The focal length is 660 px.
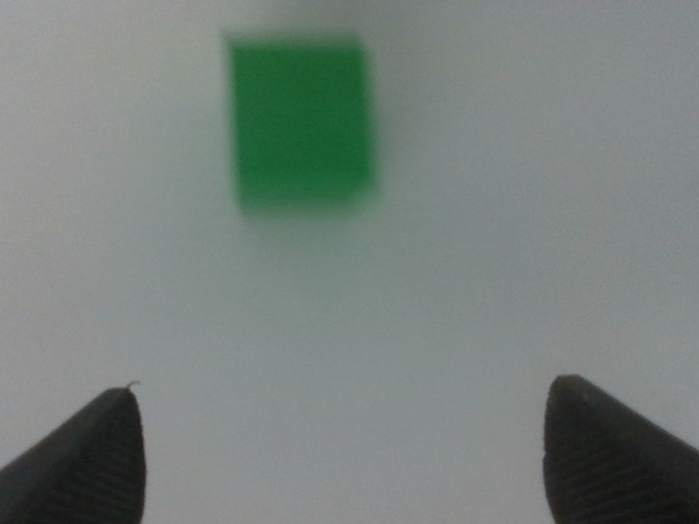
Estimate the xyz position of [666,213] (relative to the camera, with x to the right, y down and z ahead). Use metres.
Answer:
(0.138, -0.021, 0.294)

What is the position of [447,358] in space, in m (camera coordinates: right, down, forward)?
(0.041, 0.041, 0.277)

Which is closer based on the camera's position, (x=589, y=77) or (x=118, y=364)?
(x=118, y=364)

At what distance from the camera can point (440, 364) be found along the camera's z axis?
0.277 metres

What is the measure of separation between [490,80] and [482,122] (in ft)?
0.063

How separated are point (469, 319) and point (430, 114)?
0.294ft

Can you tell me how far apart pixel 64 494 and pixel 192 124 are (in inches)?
8.18

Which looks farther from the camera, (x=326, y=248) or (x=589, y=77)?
(x=589, y=77)

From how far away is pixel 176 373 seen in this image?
26.2 centimetres

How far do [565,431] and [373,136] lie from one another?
0.632 feet

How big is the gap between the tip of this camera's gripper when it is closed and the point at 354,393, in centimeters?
15.4

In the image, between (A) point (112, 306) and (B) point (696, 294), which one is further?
(B) point (696, 294)

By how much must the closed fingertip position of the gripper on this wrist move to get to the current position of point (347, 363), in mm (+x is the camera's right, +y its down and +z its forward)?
(-1, 13, 153)

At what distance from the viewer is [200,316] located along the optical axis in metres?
0.266

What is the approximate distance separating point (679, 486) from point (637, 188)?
23.8 centimetres

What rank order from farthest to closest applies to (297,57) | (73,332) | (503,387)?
(503,387) → (73,332) → (297,57)

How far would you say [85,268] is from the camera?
261 millimetres

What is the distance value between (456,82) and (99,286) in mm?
172

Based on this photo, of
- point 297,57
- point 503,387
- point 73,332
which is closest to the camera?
point 297,57

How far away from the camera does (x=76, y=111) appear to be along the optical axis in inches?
10.46

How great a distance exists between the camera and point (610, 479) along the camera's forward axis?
9.5cm

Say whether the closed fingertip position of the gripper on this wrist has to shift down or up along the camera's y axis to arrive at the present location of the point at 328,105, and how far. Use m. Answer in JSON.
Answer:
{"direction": "up", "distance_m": 0.084}

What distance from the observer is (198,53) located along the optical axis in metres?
0.274

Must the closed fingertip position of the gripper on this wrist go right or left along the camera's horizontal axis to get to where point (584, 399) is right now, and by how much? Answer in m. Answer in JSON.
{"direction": "right", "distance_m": 0.037}

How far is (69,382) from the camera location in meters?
0.257

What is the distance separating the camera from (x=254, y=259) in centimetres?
27.1

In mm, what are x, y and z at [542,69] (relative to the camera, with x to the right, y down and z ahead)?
(84, -85, 293)
